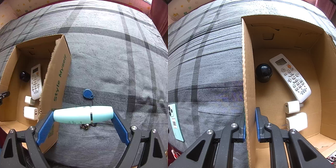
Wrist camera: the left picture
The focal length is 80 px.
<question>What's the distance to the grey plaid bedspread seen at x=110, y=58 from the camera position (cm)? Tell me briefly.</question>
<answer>It's about 26.6 cm away.</answer>
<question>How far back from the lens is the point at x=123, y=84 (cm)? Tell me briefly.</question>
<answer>Looks like 23.7 cm.</answer>
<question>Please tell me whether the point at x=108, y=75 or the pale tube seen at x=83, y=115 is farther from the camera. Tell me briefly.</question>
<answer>The point at x=108, y=75 is further away.</answer>
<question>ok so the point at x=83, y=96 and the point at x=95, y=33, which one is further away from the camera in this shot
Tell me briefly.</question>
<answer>That's the point at x=95, y=33.</answer>
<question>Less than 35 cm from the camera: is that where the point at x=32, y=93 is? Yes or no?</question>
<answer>yes</answer>
